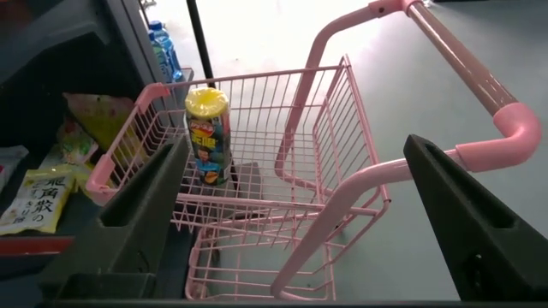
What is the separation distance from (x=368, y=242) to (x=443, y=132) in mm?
872

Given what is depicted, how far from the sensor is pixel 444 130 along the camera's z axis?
1580mm

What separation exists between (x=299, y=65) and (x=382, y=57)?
0.62 metres

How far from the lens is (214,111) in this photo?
44.7 centimetres

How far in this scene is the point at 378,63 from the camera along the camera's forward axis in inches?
80.46

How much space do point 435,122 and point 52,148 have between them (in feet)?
5.83

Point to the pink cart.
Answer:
(257, 79)

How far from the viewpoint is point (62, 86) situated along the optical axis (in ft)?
2.12

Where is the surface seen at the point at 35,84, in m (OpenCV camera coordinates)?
(-0.549, -0.164, 0.641)

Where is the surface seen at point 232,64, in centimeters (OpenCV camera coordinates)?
(-33.0, -72.7, 225.1)

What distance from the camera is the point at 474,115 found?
5.414 feet

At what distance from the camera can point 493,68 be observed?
196.2 centimetres

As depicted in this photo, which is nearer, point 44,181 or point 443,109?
point 44,181

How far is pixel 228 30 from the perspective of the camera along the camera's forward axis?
2.61m

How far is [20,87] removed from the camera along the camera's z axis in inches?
25.68

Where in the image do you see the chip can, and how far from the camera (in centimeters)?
(207, 138), 49.2 centimeters

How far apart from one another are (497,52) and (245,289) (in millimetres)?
2447

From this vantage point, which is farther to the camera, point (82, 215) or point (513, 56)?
point (513, 56)

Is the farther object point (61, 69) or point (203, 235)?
point (203, 235)
